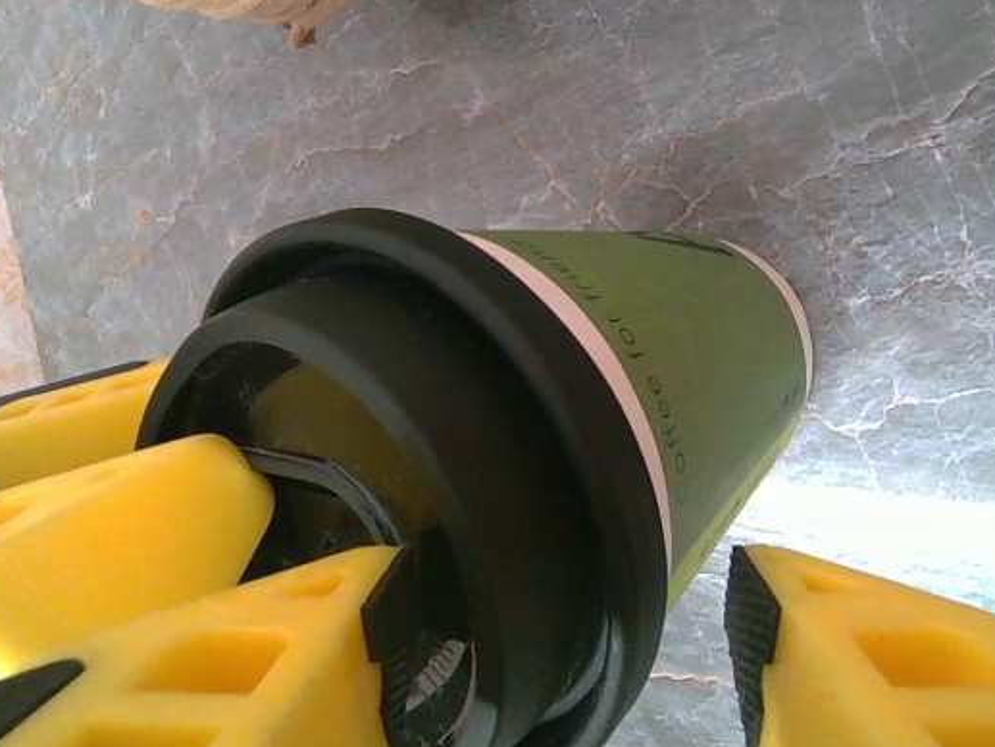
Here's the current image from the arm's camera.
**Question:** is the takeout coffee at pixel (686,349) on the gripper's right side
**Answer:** Yep

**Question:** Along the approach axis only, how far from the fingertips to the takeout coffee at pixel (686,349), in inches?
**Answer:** That'd be 1.6 in.

